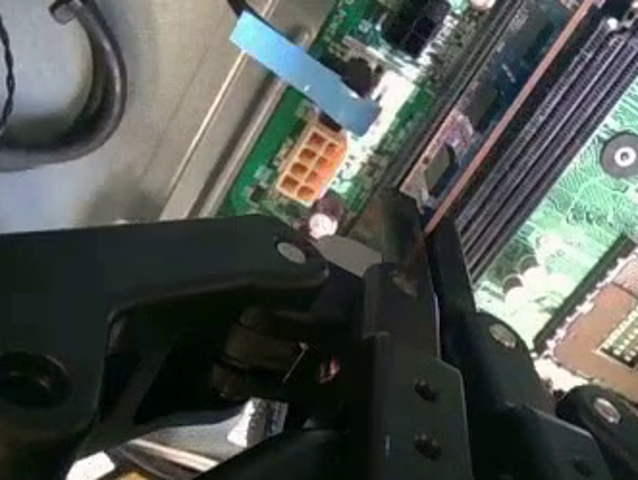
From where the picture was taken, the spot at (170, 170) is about 21 centimeters away.
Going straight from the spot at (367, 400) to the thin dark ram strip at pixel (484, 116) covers 11 centimeters.
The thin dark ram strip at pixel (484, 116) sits 18 centimeters from the camera.
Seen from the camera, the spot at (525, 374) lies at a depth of 11 centimeters.
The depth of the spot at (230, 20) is 19 centimeters.
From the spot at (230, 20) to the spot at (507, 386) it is 12 centimeters.
